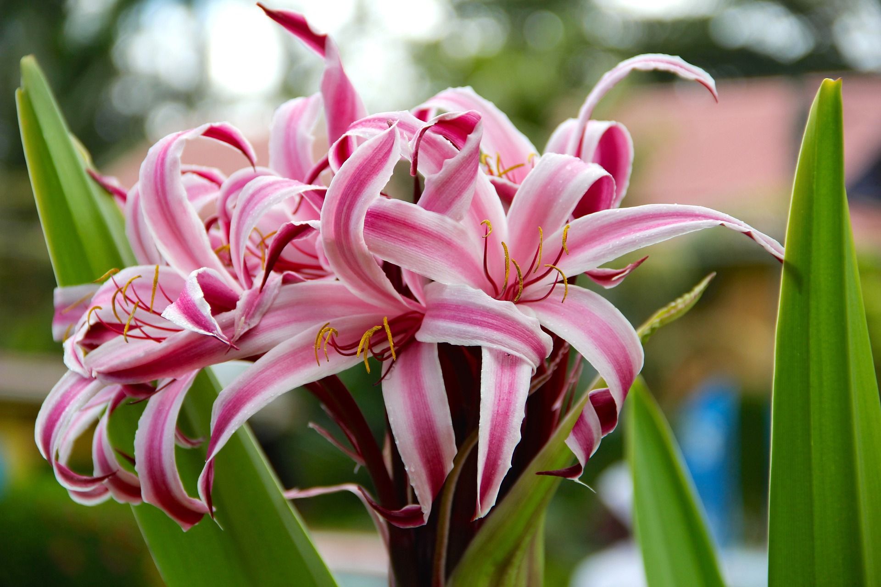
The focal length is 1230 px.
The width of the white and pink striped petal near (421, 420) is 2.6 cm.
